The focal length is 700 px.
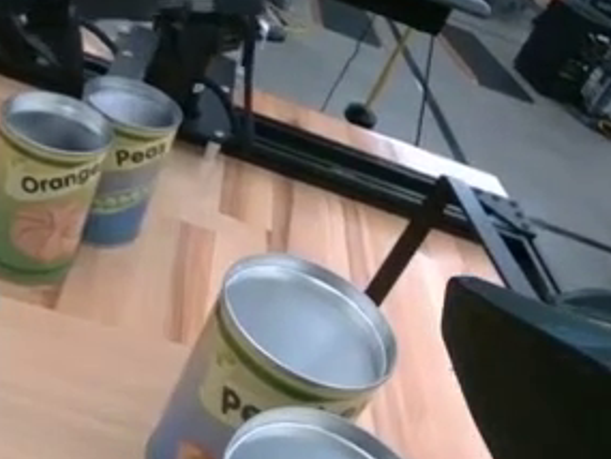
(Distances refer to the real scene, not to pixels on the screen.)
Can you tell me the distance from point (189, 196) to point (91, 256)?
0.126m

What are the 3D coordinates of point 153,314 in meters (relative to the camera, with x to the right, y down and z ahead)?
(-0.097, 0.053, 0.434)

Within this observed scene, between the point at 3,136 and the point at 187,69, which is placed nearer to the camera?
the point at 3,136

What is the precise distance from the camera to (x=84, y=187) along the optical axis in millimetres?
381

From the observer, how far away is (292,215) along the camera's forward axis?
0.601 meters

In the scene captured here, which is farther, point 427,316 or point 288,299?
point 427,316

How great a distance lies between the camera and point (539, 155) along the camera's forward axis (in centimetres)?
345.2

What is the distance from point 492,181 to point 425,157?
78 millimetres

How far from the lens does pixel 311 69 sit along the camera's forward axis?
312.6 cm

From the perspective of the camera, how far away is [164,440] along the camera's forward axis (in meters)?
0.283

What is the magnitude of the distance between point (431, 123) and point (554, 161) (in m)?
0.612

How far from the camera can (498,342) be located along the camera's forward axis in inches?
3.97

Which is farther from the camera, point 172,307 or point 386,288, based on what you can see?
point 172,307

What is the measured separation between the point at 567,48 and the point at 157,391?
13.778 ft

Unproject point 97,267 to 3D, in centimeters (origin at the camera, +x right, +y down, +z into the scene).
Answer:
(-13.7, 2.5, 44.4)

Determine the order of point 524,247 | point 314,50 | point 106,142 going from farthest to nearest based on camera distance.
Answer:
1. point 314,50
2. point 524,247
3. point 106,142

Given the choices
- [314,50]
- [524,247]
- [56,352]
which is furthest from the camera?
[314,50]

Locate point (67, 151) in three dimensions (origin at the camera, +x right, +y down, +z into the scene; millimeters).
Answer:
(-130, -42, 363)

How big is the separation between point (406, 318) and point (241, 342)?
13.14 inches

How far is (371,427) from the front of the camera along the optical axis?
0.444 m

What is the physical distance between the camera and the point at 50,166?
356mm

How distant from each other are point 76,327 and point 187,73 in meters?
0.312

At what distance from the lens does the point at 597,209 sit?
124.57 inches
